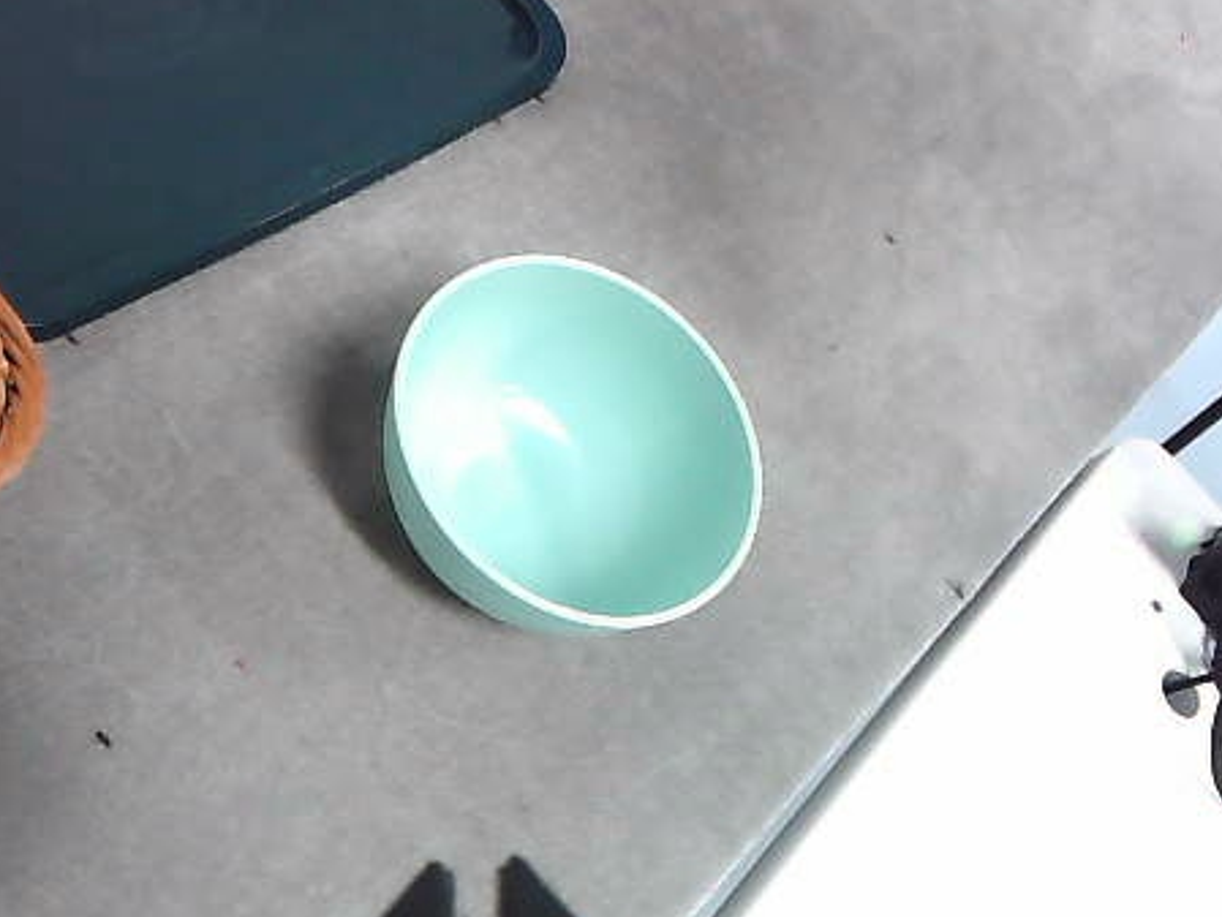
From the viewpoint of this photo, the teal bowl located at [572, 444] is 16.7 inches away.
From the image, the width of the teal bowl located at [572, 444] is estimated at 4.7 inches.
